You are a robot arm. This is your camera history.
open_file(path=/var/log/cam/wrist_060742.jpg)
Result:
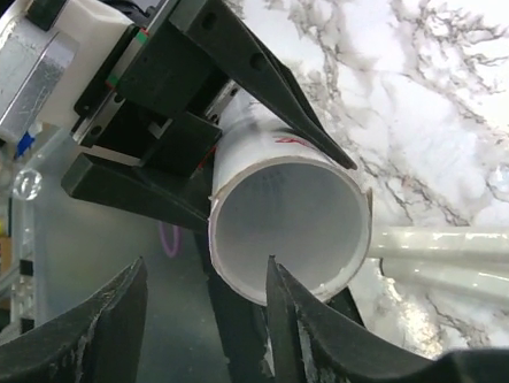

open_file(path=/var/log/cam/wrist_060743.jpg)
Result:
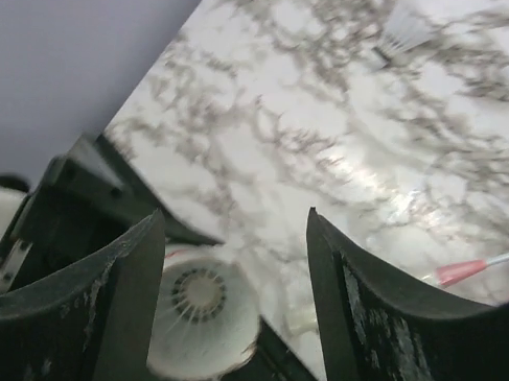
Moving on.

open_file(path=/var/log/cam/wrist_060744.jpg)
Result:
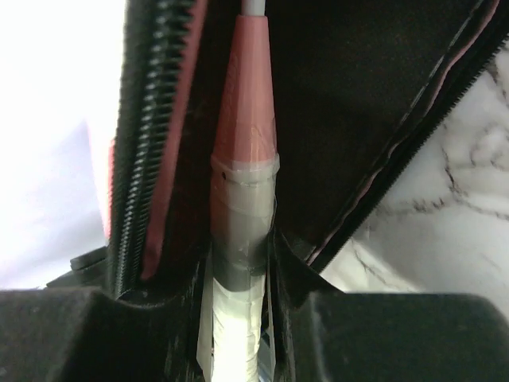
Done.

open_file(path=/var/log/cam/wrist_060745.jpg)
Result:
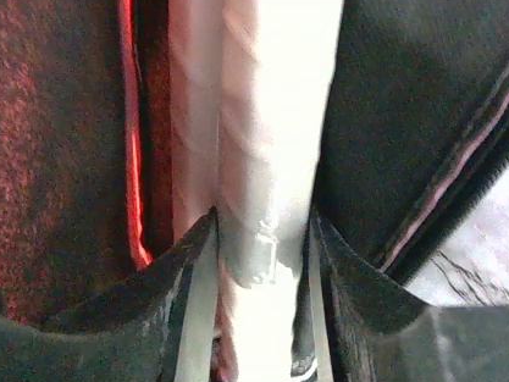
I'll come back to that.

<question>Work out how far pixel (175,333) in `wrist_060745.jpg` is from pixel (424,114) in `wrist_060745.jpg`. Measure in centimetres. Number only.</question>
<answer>7.0</answer>
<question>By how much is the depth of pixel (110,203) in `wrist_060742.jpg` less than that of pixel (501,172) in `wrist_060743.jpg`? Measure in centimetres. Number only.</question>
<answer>21.3</answer>
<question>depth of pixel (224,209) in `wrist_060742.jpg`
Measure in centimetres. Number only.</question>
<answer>19.3</answer>
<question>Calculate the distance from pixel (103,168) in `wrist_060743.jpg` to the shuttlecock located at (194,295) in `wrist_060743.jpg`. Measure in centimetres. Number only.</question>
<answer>57.4</answer>
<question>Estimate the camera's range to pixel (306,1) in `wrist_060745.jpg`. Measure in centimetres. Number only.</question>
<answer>9.6</answer>
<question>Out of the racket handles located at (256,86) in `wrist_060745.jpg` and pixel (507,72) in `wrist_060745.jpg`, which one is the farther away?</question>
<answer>racket handles located at (256,86) in `wrist_060745.jpg`</answer>
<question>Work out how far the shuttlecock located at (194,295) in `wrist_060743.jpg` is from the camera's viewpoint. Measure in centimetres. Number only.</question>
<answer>22.4</answer>
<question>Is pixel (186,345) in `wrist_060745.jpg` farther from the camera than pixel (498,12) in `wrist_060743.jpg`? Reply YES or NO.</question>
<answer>NO</answer>
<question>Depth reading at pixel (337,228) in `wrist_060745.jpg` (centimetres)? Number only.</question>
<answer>14.0</answer>
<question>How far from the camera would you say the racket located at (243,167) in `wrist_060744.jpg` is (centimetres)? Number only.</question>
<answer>9.9</answer>
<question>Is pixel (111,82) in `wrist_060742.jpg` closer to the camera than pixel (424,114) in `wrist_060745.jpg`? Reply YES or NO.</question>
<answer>NO</answer>
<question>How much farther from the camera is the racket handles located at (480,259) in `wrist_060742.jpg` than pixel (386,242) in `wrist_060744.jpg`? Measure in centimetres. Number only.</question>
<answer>20.2</answer>
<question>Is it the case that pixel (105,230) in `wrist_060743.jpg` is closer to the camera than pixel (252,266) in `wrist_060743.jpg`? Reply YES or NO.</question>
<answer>YES</answer>
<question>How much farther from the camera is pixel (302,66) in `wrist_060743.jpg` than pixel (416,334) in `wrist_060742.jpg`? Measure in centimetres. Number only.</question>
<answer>20.9</answer>
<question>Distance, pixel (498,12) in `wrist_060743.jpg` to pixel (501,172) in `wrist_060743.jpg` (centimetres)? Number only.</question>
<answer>19.9</answer>
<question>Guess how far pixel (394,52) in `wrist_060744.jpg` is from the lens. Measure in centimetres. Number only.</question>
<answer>10.1</answer>
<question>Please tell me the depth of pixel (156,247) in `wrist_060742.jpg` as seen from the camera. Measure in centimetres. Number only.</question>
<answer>60.7</answer>
